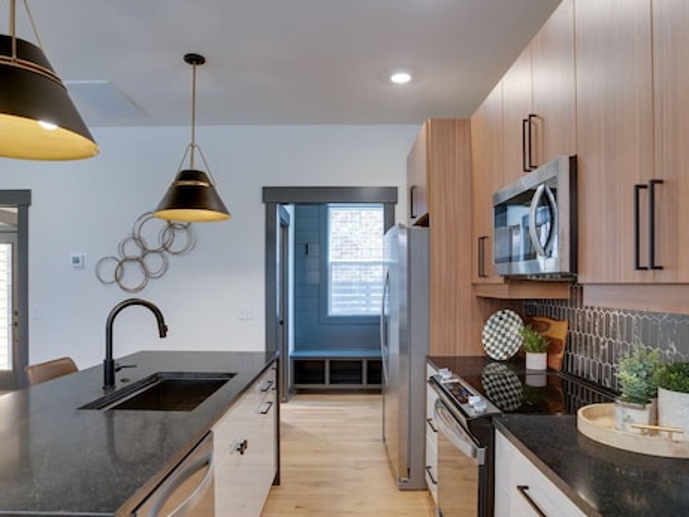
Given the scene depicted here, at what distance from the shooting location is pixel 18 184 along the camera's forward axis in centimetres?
397

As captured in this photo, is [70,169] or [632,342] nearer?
[632,342]

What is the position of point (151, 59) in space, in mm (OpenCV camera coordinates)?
(-1160, -1197, 2762)

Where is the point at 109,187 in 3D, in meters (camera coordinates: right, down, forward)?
(-2.05, -0.61, 3.95)

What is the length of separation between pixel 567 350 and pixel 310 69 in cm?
223

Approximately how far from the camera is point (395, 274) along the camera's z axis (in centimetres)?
285

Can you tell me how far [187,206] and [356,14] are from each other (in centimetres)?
129

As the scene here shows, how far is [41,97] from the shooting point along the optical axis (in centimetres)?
117

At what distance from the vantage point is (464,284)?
2.70 m

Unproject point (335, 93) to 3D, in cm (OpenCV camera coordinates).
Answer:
(-6, -117, 325)

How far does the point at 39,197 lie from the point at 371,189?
9.49 ft

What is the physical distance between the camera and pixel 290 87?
124 inches

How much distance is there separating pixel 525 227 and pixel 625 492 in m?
1.08

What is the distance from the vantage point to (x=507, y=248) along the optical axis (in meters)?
2.00

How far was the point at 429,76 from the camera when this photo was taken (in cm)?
299

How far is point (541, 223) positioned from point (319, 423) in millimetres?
2922

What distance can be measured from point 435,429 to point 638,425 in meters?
1.14

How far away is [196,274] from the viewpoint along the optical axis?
391 centimetres

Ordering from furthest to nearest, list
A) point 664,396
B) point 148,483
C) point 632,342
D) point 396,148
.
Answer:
point 396,148 > point 632,342 > point 664,396 > point 148,483

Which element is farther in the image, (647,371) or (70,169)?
(70,169)

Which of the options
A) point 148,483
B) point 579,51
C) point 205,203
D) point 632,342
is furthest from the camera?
point 205,203

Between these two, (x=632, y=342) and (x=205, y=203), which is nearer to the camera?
(x=632, y=342)

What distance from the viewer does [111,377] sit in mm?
1919
